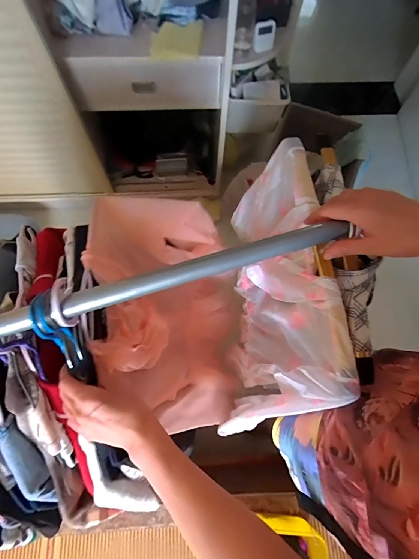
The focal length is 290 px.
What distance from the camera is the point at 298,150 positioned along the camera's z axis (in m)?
0.445

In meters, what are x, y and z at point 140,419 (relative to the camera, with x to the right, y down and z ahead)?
(-0.083, 0.167, 0.347)

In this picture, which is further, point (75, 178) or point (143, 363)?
point (75, 178)

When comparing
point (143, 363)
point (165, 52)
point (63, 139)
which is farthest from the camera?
point (63, 139)

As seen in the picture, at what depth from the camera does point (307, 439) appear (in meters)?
0.505

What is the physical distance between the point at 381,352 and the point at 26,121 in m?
1.174

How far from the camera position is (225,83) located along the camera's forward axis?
0.893 m

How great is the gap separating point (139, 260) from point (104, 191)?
864mm

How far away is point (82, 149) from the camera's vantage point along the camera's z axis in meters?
1.070

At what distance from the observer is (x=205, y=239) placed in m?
0.753

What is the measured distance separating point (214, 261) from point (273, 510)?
0.651m

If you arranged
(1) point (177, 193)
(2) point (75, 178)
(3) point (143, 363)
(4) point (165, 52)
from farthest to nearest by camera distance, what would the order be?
(1) point (177, 193) → (2) point (75, 178) → (4) point (165, 52) → (3) point (143, 363)

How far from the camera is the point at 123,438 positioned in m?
0.342

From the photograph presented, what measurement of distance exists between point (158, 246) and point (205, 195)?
0.857 meters

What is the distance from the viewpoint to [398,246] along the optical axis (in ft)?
1.015

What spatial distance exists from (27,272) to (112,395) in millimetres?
229

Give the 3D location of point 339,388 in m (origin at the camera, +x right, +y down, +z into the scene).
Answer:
(0.163, 0.137, 0.364)

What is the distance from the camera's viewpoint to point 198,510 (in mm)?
299

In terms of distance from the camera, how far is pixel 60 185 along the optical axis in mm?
1237

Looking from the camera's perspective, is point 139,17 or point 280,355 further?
point 139,17

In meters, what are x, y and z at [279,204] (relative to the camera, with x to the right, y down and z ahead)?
(0.126, -0.137, 0.526)

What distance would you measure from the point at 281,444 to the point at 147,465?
36.7cm

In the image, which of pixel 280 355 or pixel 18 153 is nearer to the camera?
pixel 280 355
